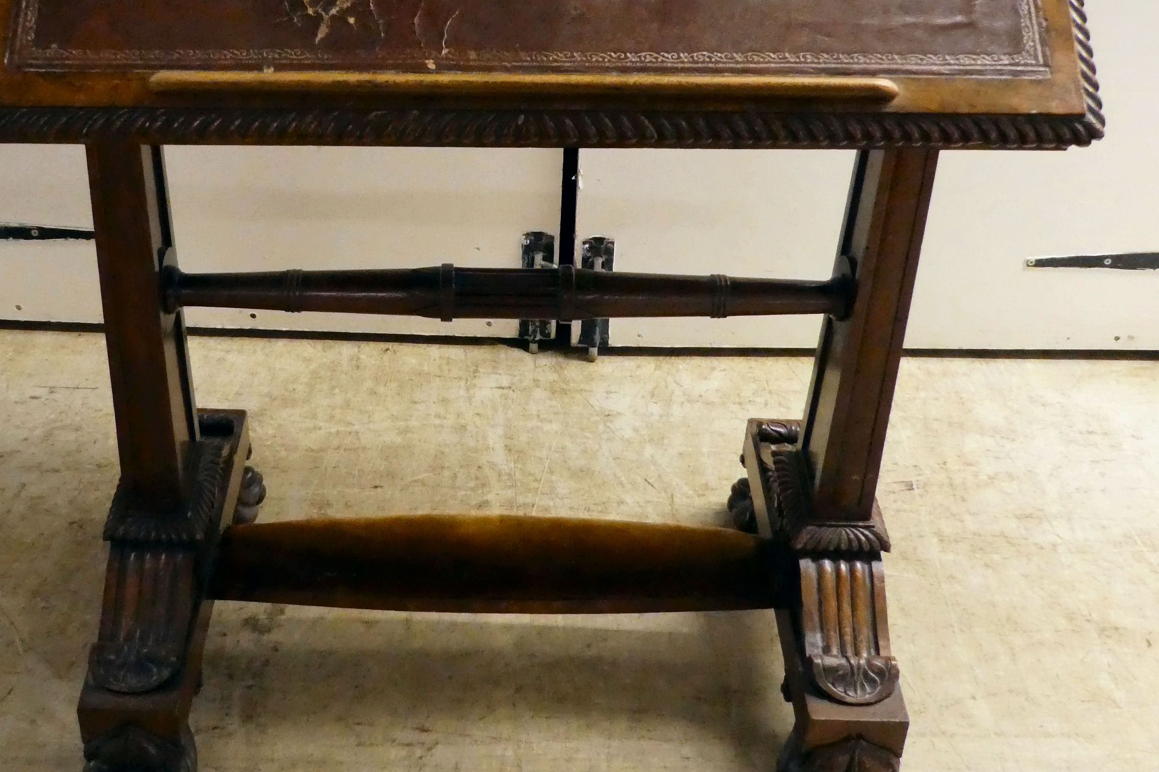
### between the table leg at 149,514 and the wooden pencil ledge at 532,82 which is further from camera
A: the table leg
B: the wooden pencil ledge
A

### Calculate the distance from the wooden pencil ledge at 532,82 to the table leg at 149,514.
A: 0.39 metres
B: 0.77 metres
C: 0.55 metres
C

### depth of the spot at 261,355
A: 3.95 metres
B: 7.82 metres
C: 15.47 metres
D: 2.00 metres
D

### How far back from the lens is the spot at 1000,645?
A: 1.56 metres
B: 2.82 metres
A

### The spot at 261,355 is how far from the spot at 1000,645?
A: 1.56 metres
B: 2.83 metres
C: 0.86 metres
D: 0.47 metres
C

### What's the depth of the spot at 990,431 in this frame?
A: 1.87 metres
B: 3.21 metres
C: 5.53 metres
A

